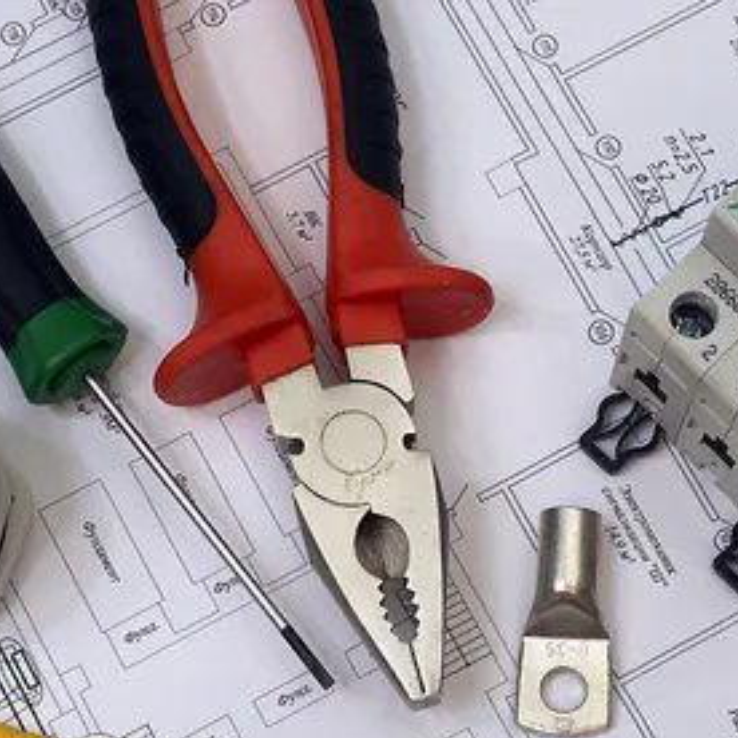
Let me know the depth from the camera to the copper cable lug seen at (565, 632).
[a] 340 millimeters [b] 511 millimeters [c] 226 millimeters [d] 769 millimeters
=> b
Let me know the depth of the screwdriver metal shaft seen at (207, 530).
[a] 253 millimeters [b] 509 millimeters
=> b
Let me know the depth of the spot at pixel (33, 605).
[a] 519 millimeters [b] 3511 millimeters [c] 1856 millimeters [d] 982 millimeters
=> a
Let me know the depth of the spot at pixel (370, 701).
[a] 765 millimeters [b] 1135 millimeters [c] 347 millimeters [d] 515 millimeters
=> d
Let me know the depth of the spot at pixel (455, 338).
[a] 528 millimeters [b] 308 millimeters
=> a
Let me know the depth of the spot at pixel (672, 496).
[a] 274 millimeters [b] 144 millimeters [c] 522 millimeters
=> c
